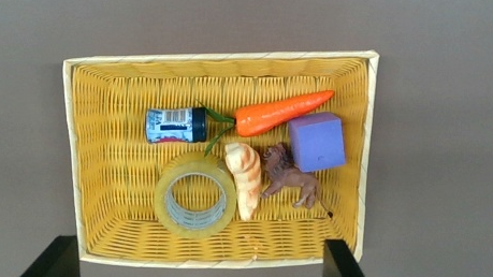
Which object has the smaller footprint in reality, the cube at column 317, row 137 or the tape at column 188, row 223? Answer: the cube
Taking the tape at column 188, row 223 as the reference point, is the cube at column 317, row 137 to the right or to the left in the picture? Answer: right
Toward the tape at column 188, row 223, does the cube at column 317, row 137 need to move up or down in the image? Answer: down
